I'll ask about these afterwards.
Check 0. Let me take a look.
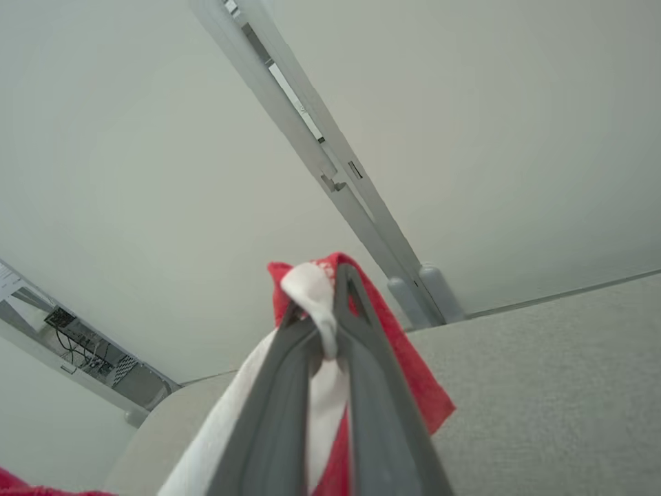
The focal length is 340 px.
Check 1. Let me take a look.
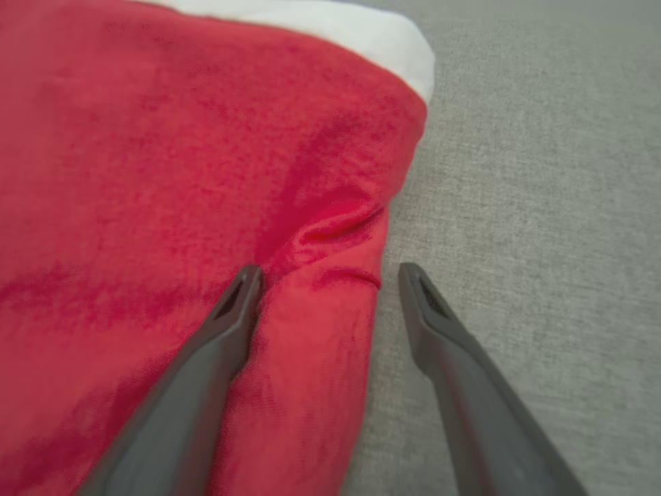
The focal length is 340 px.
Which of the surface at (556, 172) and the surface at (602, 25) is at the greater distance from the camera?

surface at (602, 25)

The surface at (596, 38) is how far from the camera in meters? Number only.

0.196

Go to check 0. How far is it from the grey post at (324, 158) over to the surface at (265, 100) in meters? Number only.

0.133

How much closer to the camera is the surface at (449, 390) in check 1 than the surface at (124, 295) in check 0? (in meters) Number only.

0.885

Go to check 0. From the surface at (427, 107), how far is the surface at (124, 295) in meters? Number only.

0.935

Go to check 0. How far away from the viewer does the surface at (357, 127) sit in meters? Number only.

0.534

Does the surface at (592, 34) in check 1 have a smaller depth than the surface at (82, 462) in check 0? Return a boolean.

True

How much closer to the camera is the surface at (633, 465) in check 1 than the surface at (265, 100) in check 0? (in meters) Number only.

0.453

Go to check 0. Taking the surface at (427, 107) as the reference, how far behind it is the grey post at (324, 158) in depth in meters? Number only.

0.086

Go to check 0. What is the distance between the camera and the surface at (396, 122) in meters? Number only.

0.517

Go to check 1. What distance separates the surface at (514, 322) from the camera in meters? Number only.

0.102

